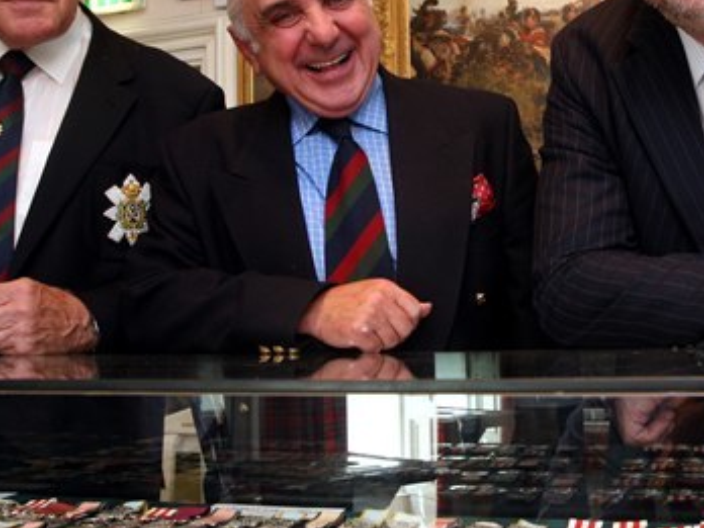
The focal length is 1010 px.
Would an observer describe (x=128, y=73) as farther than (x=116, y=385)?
Yes

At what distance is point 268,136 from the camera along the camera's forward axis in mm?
2222

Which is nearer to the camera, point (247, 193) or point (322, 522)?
point (322, 522)

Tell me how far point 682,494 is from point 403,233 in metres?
1.08

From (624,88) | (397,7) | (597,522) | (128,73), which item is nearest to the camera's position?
(597,522)

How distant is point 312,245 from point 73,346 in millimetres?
499

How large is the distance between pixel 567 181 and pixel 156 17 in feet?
15.8

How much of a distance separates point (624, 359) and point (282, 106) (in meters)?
1.37

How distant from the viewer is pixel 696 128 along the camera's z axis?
1767 mm

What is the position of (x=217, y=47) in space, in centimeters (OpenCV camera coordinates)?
(-78, -127, 600)

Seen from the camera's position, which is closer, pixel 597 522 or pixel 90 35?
pixel 597 522

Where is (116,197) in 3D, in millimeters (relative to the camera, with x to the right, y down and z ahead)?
(-522, -152, 2335)

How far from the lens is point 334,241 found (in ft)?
6.93

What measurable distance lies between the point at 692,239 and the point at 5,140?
1524 mm

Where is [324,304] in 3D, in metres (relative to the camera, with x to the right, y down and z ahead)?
(-0.04, 0.07, 1.74)

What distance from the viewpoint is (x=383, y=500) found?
1.15 meters

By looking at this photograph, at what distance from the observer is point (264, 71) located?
2326mm

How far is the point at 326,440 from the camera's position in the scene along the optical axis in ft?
3.71

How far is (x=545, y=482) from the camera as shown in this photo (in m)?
1.08

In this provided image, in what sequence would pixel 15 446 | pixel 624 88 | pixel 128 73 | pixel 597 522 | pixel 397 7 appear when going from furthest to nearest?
pixel 397 7 → pixel 128 73 → pixel 624 88 → pixel 15 446 → pixel 597 522

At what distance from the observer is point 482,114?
7.26ft

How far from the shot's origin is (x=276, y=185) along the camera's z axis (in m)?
2.16

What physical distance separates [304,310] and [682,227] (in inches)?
27.3
